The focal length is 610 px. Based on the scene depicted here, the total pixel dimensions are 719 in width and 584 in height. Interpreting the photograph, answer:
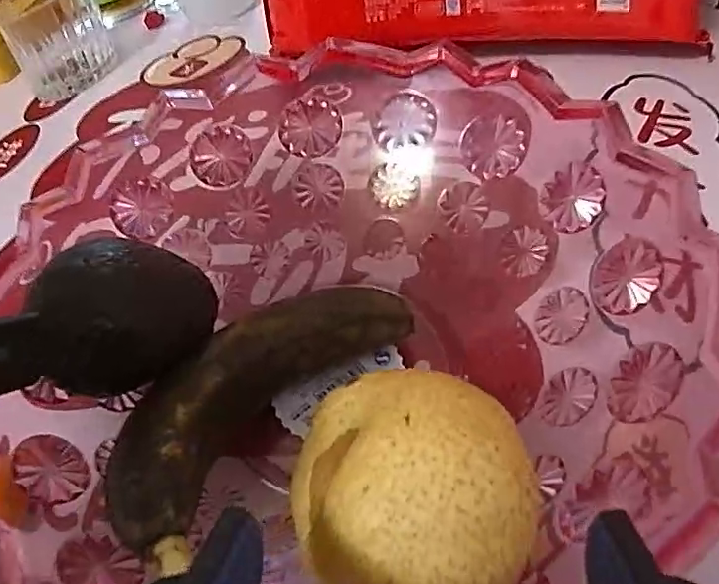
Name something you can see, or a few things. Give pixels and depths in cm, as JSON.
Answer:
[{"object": "dark avocado", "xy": [123, 313], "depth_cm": 18.8}, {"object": "yellow pear", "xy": [422, 492], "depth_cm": 12.3}, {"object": "blackened banana", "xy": [243, 383], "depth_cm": 20.9}]

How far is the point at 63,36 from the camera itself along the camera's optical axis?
0.393 m

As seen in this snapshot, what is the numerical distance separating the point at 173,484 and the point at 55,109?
36.6cm

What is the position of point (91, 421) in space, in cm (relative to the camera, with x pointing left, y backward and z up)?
(10.0, -20.7, -4.5)

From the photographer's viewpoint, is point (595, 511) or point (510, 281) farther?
point (510, 281)

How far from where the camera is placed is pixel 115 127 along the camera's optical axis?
0.383 m

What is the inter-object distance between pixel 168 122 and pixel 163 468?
159mm

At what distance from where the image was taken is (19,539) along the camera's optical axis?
0.152 meters

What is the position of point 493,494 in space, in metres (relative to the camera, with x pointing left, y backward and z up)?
(-0.029, -0.124, -0.044)

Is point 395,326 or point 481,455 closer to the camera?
point 481,455

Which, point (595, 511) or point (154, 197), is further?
point (154, 197)

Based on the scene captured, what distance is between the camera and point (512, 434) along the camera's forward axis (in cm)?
13.9

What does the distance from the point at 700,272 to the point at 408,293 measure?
0.123 metres

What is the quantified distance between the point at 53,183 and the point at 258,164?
17.2 centimetres

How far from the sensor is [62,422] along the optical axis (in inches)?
7.83

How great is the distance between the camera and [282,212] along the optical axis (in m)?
0.286

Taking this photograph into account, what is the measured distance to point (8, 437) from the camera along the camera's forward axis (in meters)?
0.181

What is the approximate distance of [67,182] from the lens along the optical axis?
0.789 ft
